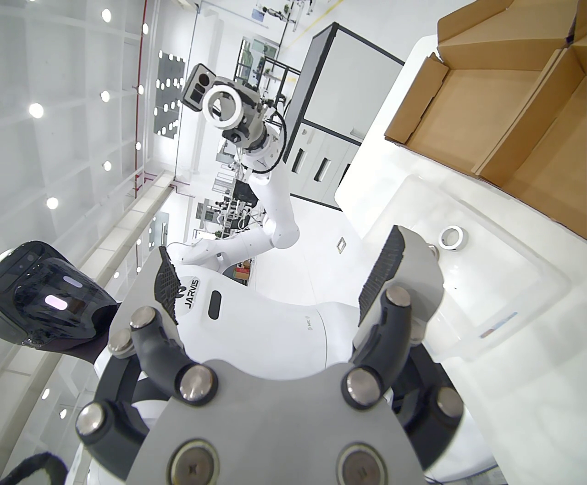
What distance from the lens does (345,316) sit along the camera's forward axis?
1.757 feet

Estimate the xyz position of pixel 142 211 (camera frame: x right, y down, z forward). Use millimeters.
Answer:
(-3302, -556, 5205)

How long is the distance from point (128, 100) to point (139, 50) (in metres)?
1.058

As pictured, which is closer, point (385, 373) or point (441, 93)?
point (385, 373)

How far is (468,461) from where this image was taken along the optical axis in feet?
1.054

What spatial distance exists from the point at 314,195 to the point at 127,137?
18.498ft

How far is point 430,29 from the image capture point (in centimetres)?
149.2

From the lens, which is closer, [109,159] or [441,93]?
[441,93]

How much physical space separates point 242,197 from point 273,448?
3.439 m

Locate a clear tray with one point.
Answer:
(517,294)

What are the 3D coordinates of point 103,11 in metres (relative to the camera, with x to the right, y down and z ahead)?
(-2.934, -3.724, 3.266)

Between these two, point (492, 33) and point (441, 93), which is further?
point (441, 93)

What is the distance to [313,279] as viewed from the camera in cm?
267.0

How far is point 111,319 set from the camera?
453 mm

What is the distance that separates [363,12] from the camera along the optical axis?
255.0 centimetres

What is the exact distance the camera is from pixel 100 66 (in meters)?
3.670

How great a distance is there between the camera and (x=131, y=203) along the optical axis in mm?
5391

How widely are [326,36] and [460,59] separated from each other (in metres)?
0.579
